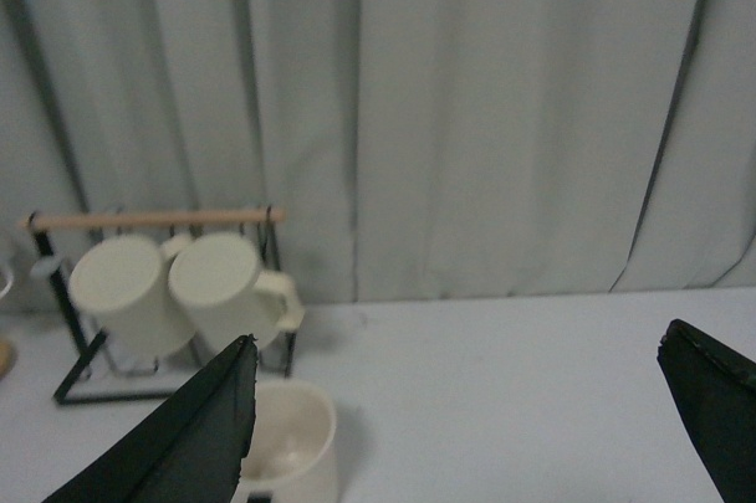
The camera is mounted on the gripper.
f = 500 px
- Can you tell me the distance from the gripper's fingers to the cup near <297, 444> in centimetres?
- 39.8 centimetres
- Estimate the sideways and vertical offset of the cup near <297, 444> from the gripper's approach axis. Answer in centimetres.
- 9.9 centimetres left, 32.2 centimetres down
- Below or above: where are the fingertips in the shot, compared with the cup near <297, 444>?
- above
